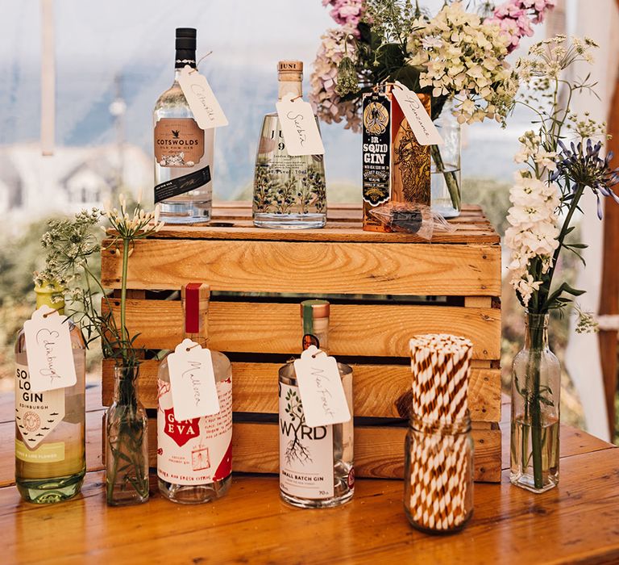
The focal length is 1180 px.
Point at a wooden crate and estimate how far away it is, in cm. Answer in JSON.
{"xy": [359, 319], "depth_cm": 144.9}
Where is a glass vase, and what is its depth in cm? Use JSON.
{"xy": [535, 410], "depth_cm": 143.3}
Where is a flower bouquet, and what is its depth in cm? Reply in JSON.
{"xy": [547, 239], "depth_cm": 137.3}
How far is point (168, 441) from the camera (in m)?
1.40
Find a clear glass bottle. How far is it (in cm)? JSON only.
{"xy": [44, 421], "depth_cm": 137.8}
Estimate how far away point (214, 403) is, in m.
1.37
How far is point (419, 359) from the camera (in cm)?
131.8
